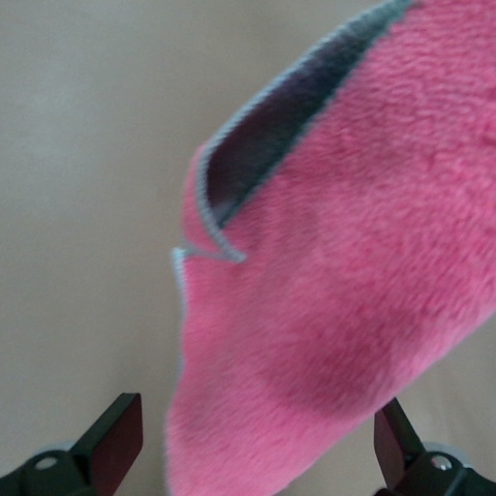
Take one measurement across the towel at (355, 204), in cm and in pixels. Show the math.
Real span ≈ 9.5 cm
Opposite edges: (262, 92), (464, 335)
Apparent span = √((464 - 262)² + (335 - 92)²) = 316 px
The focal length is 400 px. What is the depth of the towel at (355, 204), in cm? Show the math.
Distance from the camera = focal length · real span / apparent span = 400 · 9.5 / 316 = 12.0 cm
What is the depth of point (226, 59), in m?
0.694
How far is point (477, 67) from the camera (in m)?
0.108
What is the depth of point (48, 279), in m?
0.383
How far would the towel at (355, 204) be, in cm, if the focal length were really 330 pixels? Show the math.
Distance from the camera = focal length · real span / apparent span = 330 · 9.5 / 316 = 9.9 cm
